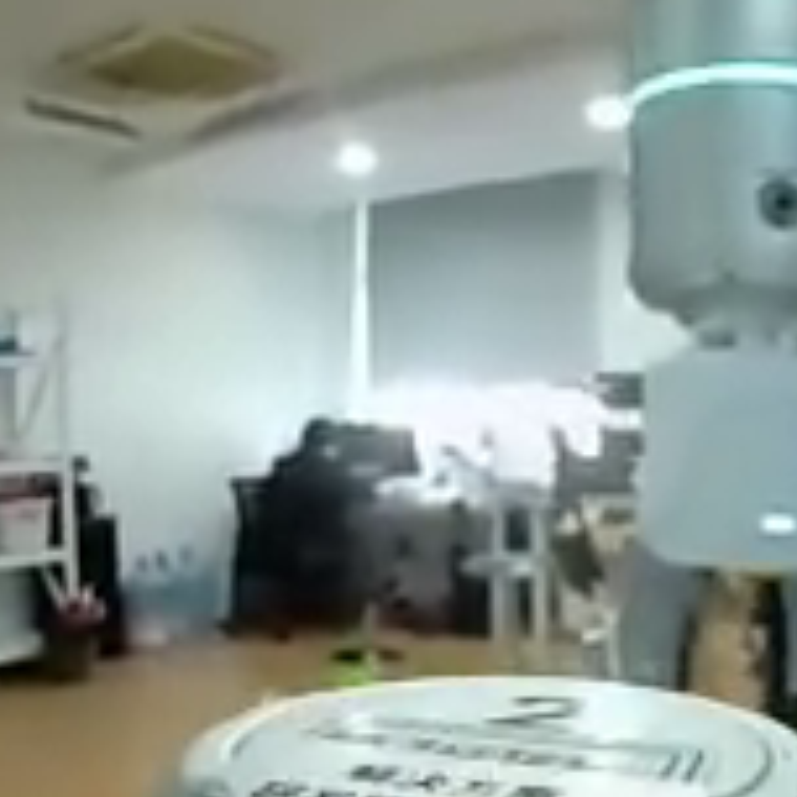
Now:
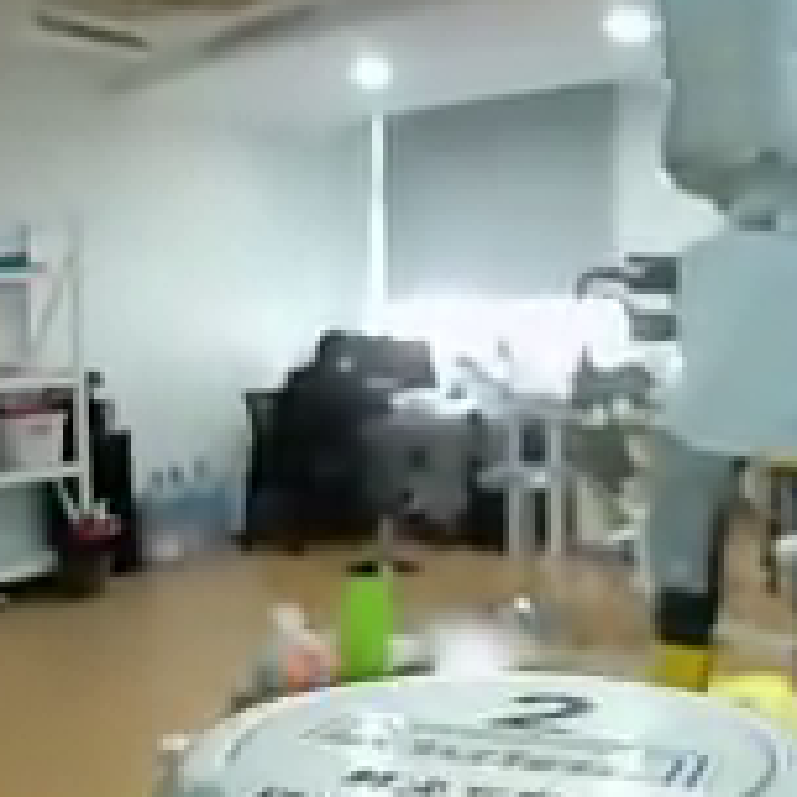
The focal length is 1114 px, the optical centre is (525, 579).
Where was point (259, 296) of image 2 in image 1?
[246, 382]
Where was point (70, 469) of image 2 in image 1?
[56, 554]
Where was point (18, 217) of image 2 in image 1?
[7, 302]
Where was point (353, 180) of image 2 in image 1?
[338, 268]
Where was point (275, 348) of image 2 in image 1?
[261, 435]
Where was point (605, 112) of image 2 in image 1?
[587, 199]
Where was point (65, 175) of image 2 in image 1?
[54, 261]
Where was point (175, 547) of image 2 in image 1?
[161, 634]
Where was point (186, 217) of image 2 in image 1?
[172, 303]
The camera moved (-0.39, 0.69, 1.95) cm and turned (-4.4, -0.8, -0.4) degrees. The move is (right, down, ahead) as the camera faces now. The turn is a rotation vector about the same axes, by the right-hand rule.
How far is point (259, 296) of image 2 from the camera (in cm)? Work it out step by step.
Same point in image 1: (246, 382)
Lens distortion: too large to triangulate
Depth ≈ 551.1 cm
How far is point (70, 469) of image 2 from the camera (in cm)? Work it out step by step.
Same point in image 1: (56, 554)
Lens distortion: too large to triangulate
Depth ≈ 475.6 cm
